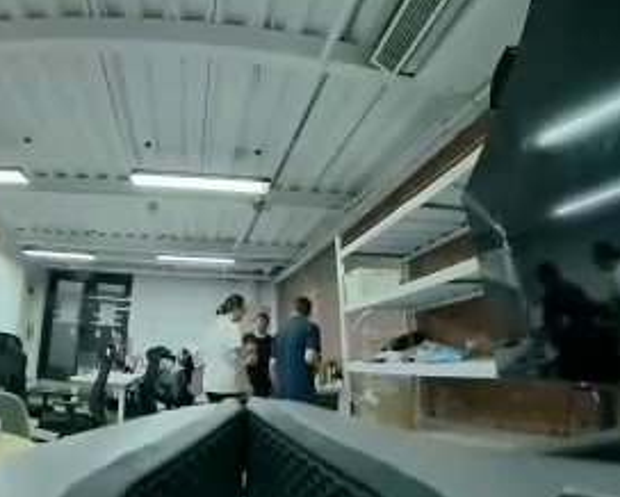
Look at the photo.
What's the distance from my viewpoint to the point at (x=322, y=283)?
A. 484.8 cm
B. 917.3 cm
A. 484.8 cm
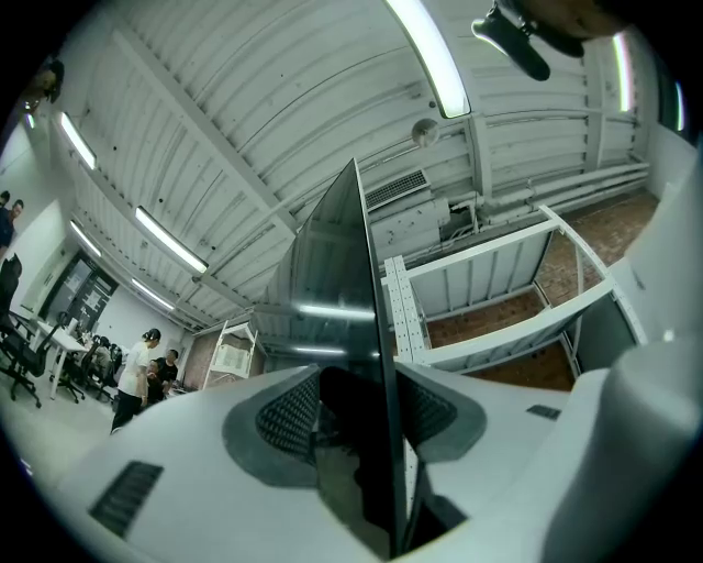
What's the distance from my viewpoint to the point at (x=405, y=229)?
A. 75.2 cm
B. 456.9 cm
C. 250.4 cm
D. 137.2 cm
D. 137.2 cm
